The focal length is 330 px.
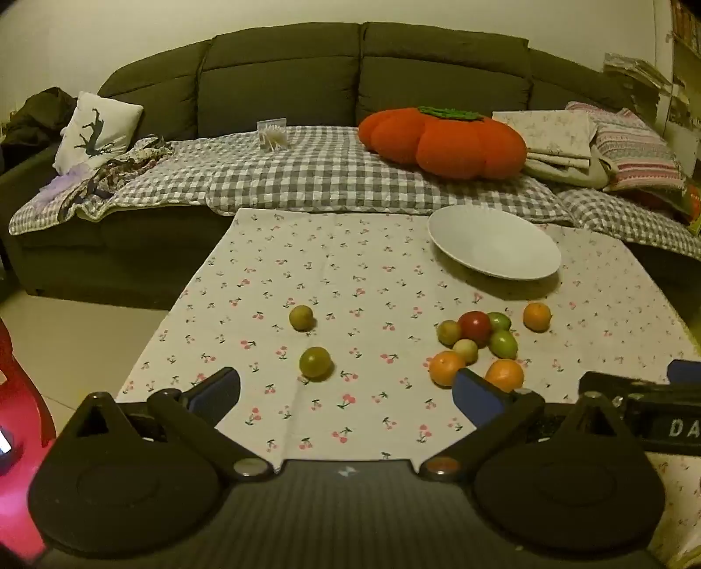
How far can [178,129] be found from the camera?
98.1cm

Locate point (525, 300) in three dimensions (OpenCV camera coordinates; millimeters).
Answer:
(240, 9, 392)

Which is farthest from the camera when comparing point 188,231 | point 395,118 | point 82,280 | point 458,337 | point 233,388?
point 82,280

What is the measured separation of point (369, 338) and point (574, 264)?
1.323 ft

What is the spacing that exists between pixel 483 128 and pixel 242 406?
629 millimetres

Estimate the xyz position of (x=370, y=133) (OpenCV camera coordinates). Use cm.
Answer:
(5.1, -33.6, 62.3)

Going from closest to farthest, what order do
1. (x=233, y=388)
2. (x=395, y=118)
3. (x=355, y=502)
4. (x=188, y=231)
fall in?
(x=355, y=502)
(x=233, y=388)
(x=395, y=118)
(x=188, y=231)

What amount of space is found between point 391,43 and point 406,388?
110.5 centimetres

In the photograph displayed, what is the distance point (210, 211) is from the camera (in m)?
0.594

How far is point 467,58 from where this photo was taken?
0.821 metres

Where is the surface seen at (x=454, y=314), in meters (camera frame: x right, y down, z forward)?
(0.130, 0.024, 0.375)

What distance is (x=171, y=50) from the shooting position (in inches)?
35.99

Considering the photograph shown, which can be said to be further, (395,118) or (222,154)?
(222,154)

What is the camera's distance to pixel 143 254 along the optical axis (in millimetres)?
685

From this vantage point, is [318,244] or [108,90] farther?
[108,90]

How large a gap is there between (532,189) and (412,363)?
52.6 centimetres

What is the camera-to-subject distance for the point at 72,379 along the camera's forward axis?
2.081 ft

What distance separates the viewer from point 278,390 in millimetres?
299

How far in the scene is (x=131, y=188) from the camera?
0.638 metres

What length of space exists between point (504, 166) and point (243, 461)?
25.21 inches

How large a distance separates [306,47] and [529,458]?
4.028 feet

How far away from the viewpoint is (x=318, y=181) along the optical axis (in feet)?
1.890

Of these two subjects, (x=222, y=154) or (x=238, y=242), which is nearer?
(x=238, y=242)
